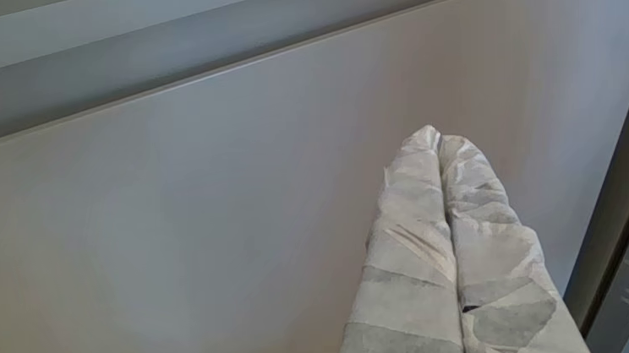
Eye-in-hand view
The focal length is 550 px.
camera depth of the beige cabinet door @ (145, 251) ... 23.1 cm
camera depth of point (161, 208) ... 22.4 cm
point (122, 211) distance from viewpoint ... 21.6 cm
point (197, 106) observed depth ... 21.0 cm
